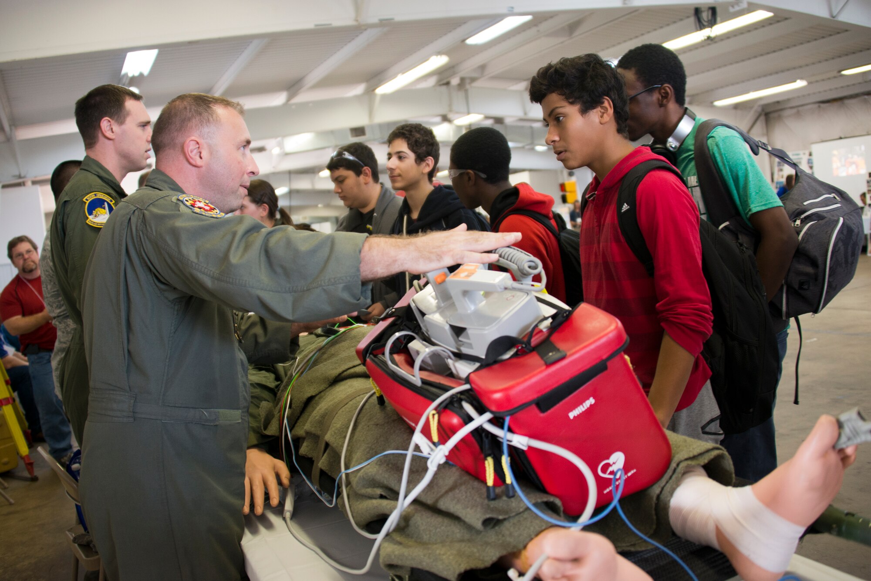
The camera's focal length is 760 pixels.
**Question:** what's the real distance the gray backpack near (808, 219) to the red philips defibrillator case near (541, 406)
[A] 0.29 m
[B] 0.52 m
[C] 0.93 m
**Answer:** [C]

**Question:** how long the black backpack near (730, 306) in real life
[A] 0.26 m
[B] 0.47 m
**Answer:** [B]

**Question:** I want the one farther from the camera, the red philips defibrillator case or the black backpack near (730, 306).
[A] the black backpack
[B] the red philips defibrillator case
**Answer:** [A]

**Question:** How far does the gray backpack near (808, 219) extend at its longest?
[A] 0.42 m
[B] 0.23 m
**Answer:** [A]

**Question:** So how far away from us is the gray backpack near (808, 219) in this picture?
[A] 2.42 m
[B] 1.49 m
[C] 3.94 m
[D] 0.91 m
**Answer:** [B]

